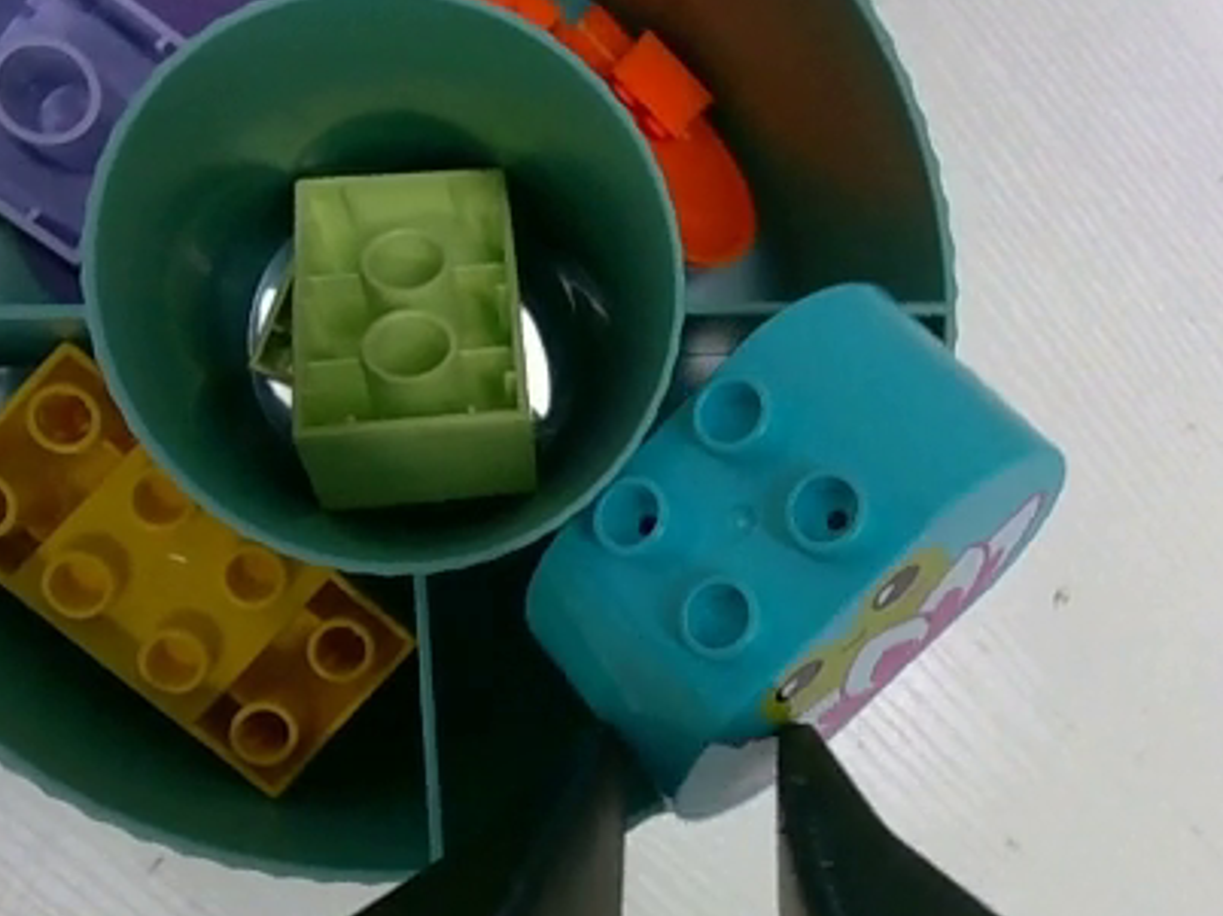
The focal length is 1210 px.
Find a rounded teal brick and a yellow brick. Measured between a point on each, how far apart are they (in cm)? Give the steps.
Rounded teal brick: at (786, 546), depth ≈ 13.2 cm
Yellow brick: at (162, 564), depth ≈ 16.5 cm
Gap in the image plane ≈ 8.5 cm
Depth gap = 16.5 − 13.2 = 3.3 cm
Total distance = √(gap in the image plane² + depth gap²) = √(8.5² + 3.3²) = 9.1 cm
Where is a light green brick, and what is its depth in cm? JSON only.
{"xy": [406, 333], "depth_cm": 14.4}
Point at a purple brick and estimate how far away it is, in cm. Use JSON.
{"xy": [19, 62], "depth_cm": 14.6}
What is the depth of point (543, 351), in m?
0.172
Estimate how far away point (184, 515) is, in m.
0.164
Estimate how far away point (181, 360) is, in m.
0.143
